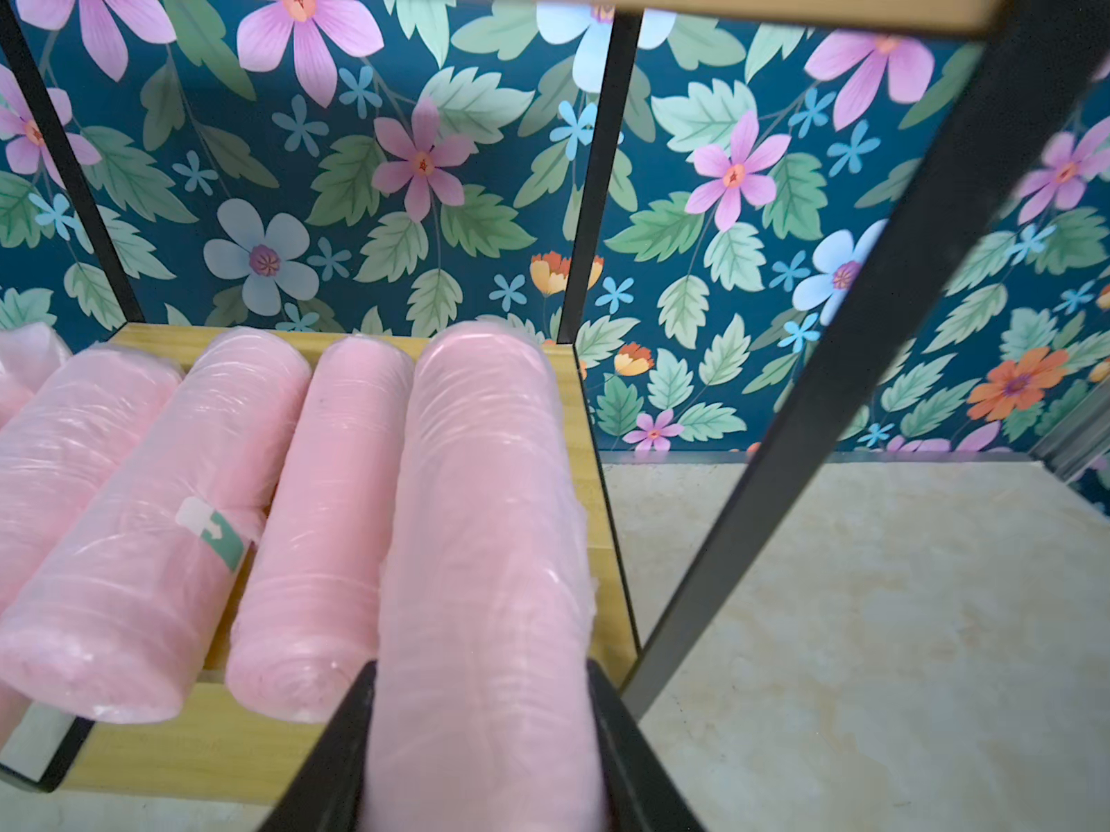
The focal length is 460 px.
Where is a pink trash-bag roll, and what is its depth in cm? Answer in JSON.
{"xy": [308, 616], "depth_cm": 11.7}
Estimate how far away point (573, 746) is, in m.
0.066
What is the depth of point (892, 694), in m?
0.332
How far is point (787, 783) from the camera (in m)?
0.289
